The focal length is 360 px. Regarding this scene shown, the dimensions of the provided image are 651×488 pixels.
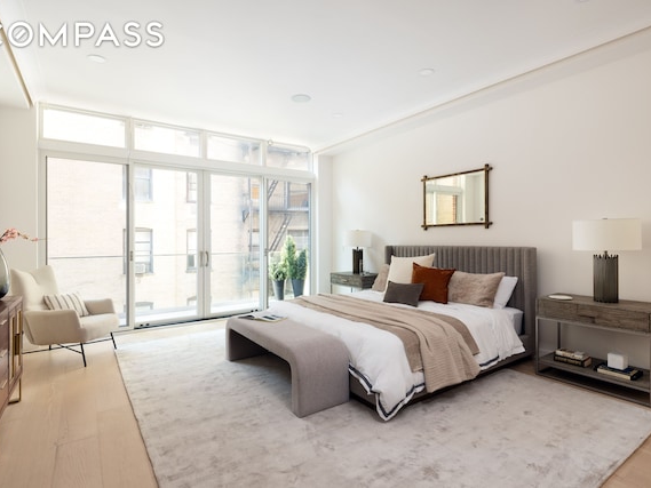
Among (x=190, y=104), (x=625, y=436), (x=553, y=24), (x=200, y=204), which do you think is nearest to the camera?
(x=625, y=436)

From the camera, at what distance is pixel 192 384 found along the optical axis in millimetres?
3129

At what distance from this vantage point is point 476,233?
4322 millimetres

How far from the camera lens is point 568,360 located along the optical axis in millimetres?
3169

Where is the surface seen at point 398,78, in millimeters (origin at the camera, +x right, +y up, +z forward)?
(778, 1765, 3836)

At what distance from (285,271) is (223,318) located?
51.9 inches

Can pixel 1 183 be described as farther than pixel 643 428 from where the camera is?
Yes

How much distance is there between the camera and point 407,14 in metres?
2.77

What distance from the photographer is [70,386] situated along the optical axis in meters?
3.12

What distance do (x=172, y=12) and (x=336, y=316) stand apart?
2.82m

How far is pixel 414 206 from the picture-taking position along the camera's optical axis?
511 centimetres

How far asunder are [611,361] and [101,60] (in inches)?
207

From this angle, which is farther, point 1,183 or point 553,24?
point 1,183

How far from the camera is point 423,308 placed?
12.0ft

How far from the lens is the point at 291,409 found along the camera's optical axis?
2.66 meters

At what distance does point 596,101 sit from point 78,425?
498 cm

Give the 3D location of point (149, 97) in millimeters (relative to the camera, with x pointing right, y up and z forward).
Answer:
(-2126, 1766, 4333)

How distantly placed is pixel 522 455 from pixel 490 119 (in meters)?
3.47

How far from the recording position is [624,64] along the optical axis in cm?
318

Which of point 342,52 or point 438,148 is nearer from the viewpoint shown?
point 342,52

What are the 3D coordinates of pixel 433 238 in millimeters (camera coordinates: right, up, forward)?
(1441, 77, 4839)

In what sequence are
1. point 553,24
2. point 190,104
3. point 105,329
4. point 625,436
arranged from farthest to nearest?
point 190,104
point 105,329
point 553,24
point 625,436

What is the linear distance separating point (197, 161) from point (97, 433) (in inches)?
159
